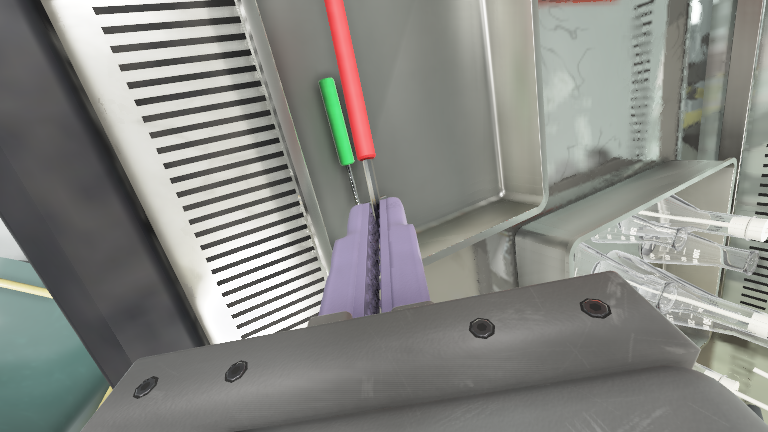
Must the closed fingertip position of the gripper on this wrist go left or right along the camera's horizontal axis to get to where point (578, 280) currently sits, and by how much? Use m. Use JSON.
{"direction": "right", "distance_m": 0.042}

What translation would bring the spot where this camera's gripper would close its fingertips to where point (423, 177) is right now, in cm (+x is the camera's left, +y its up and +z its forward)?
(-3.7, 3.5, 11.1)

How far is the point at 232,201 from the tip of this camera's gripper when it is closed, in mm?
116

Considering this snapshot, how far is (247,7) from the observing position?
0.15m

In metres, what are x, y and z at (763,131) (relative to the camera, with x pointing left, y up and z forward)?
(-0.531, 0.118, 0.417)

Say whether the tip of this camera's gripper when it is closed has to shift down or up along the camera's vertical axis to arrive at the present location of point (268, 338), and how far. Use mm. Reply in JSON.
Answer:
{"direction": "down", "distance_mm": 27}

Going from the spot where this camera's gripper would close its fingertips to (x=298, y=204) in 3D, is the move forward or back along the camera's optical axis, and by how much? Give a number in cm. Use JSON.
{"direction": "forward", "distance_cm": 7.3}

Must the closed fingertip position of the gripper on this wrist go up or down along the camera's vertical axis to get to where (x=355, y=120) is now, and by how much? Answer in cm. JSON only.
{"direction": "up", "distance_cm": 4.9}

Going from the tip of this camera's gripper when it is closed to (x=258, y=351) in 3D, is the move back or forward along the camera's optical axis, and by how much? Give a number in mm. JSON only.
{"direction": "back", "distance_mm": 88}

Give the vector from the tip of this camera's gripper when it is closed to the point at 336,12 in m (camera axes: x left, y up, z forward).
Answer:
(0.022, 0.104, -0.001)

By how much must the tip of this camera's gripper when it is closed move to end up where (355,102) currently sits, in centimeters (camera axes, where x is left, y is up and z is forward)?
(1.2, 5.8, -0.3)

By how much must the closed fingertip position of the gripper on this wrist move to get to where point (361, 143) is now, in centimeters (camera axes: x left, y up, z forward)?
(0.9, 3.7, -0.3)

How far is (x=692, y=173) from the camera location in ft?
1.22

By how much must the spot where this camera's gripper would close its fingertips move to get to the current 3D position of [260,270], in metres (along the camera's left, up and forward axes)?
(0.090, -0.040, 0.070)

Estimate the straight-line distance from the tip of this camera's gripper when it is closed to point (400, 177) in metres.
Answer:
0.11

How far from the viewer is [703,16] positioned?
0.41 m

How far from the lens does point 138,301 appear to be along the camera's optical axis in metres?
0.17

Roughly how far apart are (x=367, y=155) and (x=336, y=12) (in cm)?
7.5
